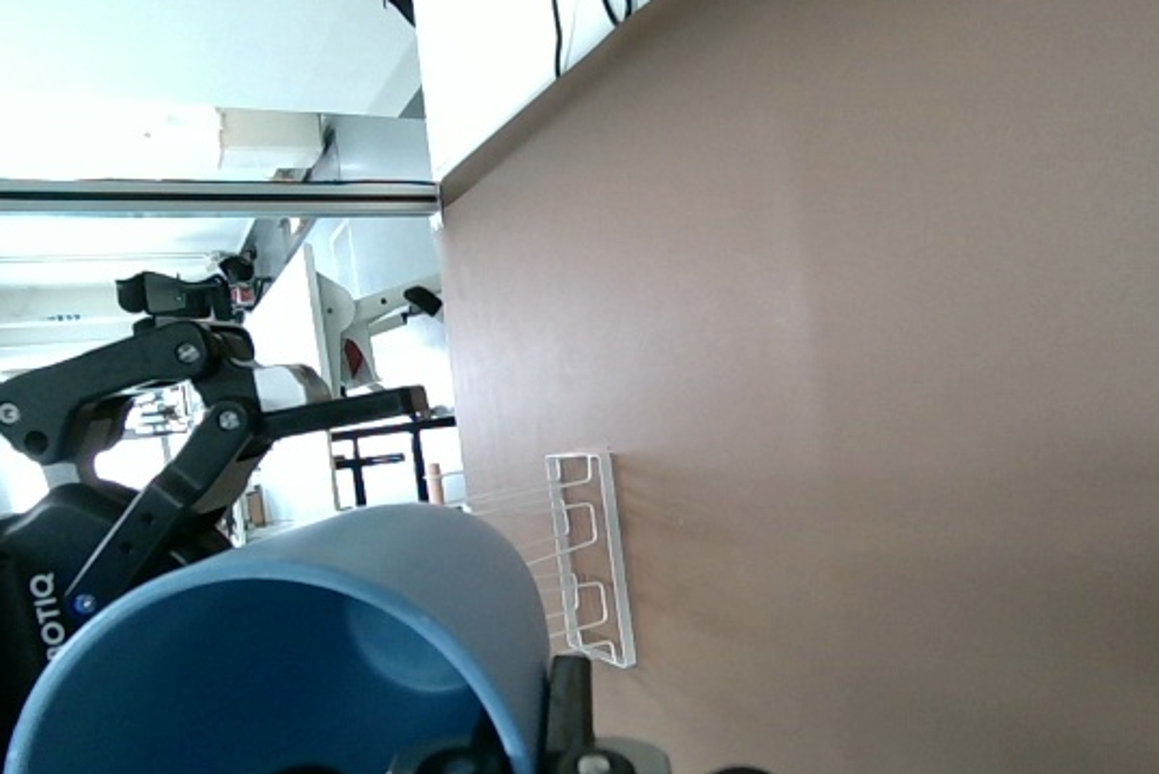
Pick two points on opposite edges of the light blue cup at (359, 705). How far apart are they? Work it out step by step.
Real size ≈ 7.7 cm
Edges: (33, 691), (541, 713)
Size in the image = sqrt((541 - 33)^2 + (713 - 691)^2) = 508 px
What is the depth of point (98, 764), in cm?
13.8
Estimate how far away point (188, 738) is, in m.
0.16
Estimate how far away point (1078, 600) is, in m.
0.45
